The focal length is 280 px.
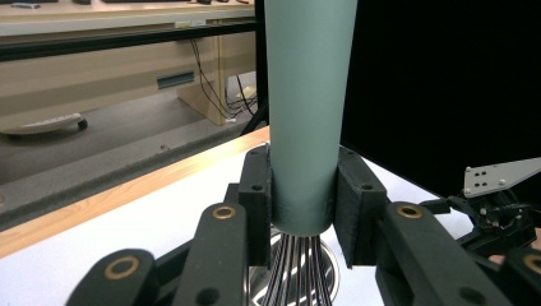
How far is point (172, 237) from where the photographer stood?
409 mm

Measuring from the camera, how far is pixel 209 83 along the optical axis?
1.67m

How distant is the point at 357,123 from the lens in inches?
45.15

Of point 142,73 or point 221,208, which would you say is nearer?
point 221,208

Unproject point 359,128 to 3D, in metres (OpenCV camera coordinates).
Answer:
(0.368, -0.105, 1.151)

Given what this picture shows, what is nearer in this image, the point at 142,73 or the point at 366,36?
the point at 366,36

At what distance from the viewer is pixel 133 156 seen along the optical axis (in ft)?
5.02

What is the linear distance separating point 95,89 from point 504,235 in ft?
4.88

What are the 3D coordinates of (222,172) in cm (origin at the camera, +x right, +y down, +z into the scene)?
(-9.3, 3.8, 53.7)

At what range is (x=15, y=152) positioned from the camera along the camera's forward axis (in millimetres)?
1491

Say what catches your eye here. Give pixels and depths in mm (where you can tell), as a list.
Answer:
- wires (300,268)
- pale green handle (306,109): 79 mm

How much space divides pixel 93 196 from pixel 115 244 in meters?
0.14

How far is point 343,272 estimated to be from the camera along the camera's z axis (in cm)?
38.0

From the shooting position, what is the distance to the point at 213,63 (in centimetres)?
160.6

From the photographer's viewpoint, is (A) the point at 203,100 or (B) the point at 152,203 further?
(A) the point at 203,100

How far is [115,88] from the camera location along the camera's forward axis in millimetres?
1323

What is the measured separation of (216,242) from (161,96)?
2.31 m

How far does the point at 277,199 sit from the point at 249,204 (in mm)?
21
